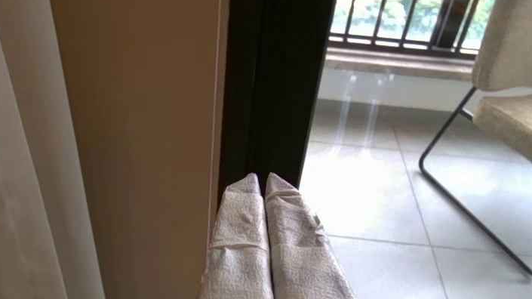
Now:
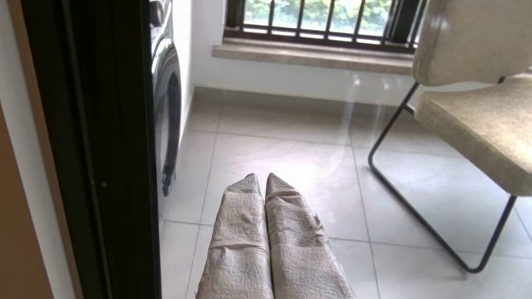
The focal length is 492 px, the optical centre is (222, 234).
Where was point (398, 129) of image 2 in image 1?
[449, 134]
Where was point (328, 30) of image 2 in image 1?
[375, 35]
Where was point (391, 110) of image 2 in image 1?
[444, 115]
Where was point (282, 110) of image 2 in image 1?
[329, 115]
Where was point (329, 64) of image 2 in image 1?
[376, 69]
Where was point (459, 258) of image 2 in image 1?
[522, 262]
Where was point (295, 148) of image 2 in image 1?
[346, 152]
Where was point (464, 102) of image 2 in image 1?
[524, 107]
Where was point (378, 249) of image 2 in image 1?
[440, 253]
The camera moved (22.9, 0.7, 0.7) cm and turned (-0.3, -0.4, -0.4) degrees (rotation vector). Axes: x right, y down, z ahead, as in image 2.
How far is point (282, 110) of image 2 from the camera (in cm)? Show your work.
In image 1: (329, 115)
Lens distortion: small
Corrected for the turn = (329, 115) rotated by (0.3, 0.4, 0.4) degrees = (334, 113)
Parallax in x = 334 - 282 = 52 px
Pixels from centre = 334 - 222 = 112 px
Depth = (focal length × move right - pixels from centre × move ahead) / parallax = (492 × 22.9 - 112 × 0.7) / 52 = (11266.8 - 78.4) / 52 = 11188.4 / 52 = 215.2 cm
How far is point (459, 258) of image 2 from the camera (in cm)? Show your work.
In image 1: (522, 262)
Lens distortion: small
Corrected for the turn = (522, 262) rotated by (0.3, 0.4, 0.4) degrees = (526, 262)
Parallax in x = 526 - 459 = 67 px
Pixels from centre = 526 - 222 = 304 px
Depth = (focal length × move right - pixels from centre × move ahead) / parallax = (492 × 22.9 - 304 × 0.7) / 67 = (11266.8 - 212.8) / 67 = 11054 / 67 = 165.0 cm
